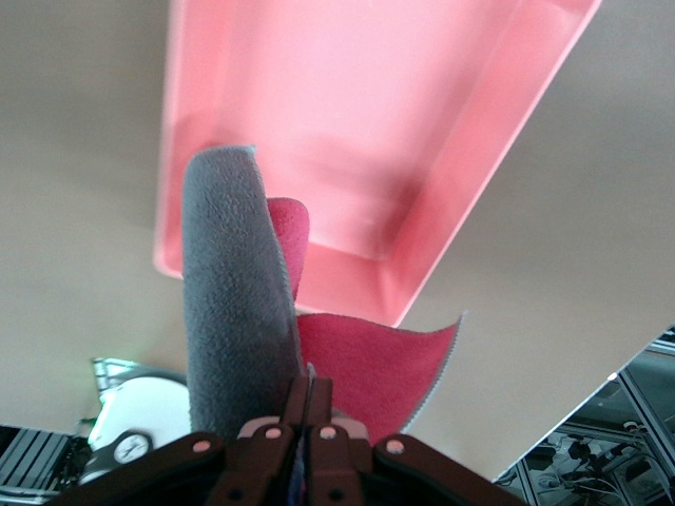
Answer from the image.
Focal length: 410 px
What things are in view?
A pink tray, a grey and pink cloth, a black gripper, a pale tabletop and some equipment

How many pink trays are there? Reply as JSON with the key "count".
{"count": 1}

depth of the bin @ (348, 127)
Use a full sentence.
The bin @ (348, 127) has a depth from the camera of 394 millimetres.

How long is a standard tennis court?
A standard tennis court is about 23.77 metres (78 feet) long.

please estimate depth for the cloth @ (227, 316)
Use a full sentence.
The cloth @ (227, 316) sits 168 millimetres from the camera.

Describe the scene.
A black gripper at the bottom of the photo is at a folded cloth that is grey on one side and deep pink on the other. Behind the cloth, a light pink plastic tray sits on a plain, pale surface. Metal frames and other equipment show in the lower corners.

